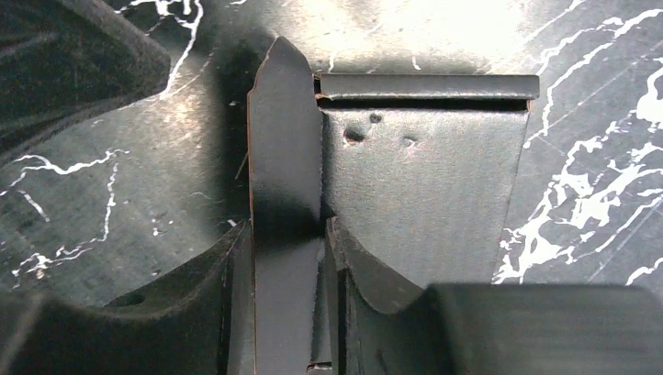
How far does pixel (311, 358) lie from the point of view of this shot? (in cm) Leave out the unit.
17.7

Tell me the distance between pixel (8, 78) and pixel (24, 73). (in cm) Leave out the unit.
0.3

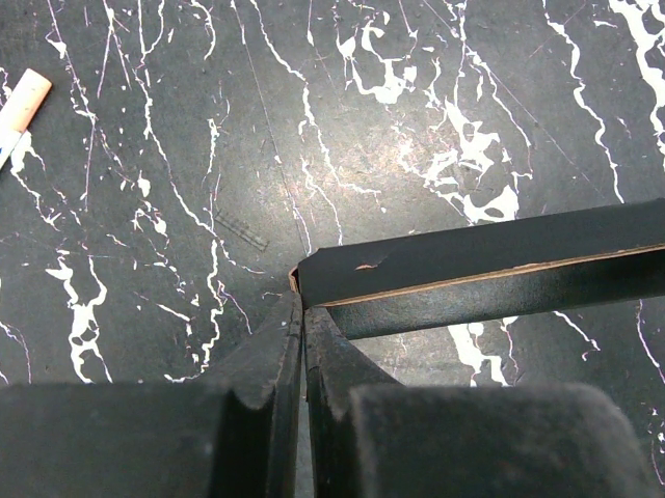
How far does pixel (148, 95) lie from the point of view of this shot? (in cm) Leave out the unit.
22.3

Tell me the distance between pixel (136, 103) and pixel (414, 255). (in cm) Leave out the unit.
16.7

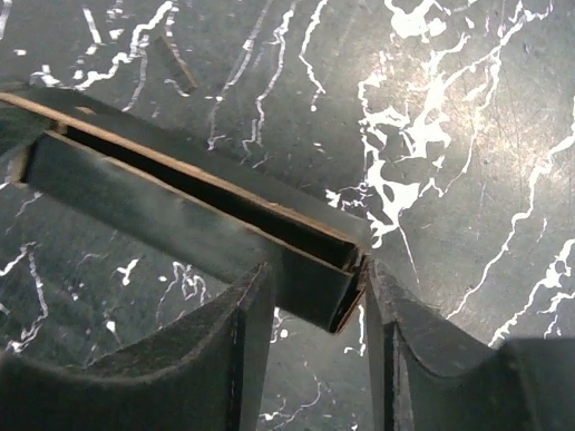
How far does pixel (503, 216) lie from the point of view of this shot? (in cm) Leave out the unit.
23.0

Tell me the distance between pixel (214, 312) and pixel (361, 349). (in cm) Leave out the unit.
17.0

